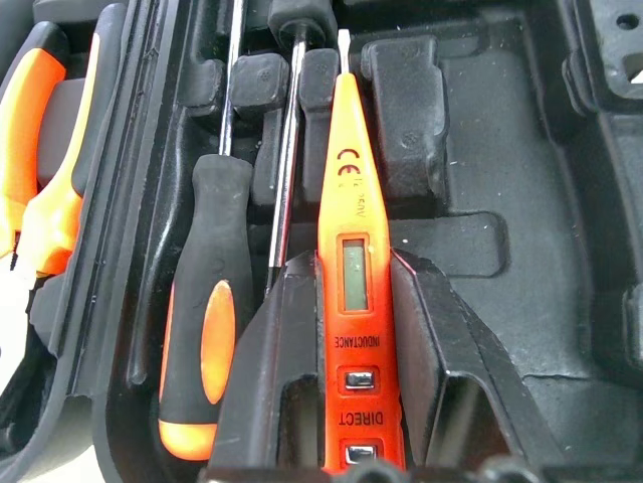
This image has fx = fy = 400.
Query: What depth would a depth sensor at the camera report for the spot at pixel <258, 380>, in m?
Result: 0.060
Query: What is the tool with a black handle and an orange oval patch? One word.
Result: Screwdriver
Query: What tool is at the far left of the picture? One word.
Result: Pliers
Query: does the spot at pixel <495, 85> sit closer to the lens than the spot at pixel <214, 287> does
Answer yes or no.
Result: no
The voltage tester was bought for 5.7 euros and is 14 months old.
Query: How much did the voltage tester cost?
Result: 5.7 euros
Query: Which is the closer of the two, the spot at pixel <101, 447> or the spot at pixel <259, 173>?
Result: spot at pixel <101, 447>
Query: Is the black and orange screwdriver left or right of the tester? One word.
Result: Left
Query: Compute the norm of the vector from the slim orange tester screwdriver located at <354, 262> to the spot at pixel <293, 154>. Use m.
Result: 0.045
